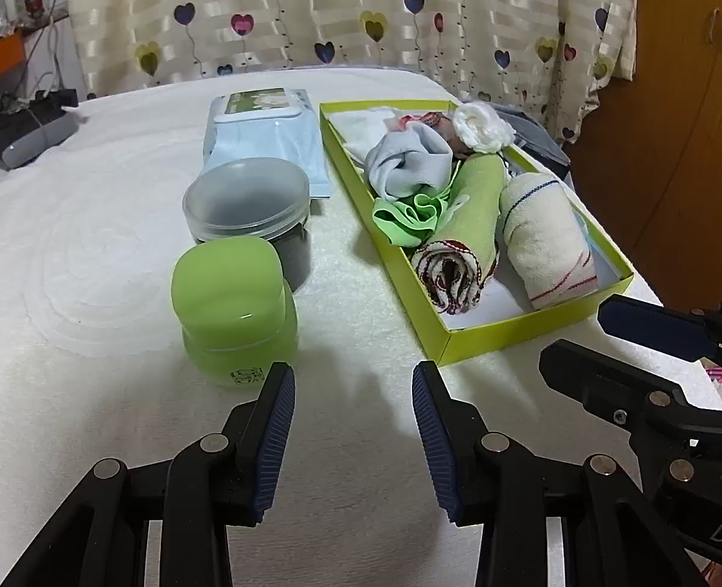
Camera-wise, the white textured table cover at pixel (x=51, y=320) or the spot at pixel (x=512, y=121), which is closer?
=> The white textured table cover at pixel (x=51, y=320)
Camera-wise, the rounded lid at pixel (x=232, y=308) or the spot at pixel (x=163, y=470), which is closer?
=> The spot at pixel (x=163, y=470)
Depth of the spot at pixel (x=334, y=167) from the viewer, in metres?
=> 0.309 metres
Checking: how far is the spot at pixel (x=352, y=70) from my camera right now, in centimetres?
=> 52.5 centimetres
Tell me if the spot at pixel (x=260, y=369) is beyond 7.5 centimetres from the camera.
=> Yes
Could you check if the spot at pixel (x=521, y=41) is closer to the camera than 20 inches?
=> No
